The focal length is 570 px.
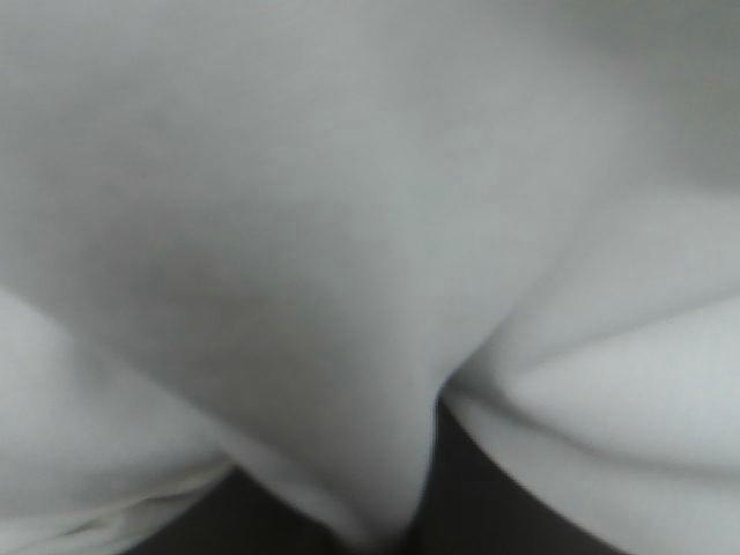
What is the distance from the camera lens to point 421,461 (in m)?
0.08

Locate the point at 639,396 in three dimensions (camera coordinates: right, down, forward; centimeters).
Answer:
(6.0, 3.2, 12.7)

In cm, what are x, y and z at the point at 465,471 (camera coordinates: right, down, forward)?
(1.3, 2.9, 7.6)

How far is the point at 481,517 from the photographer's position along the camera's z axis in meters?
0.07

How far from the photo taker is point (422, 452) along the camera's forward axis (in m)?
0.08

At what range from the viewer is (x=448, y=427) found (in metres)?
0.09

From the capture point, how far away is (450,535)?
2.40 inches

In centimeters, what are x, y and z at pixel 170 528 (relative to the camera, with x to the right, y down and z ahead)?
(-2.1, 3.0, 6.2)

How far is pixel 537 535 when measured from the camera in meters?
0.06

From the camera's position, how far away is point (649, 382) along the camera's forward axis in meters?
0.13

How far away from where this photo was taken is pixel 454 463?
0.257 feet

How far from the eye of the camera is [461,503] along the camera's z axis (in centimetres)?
6.8
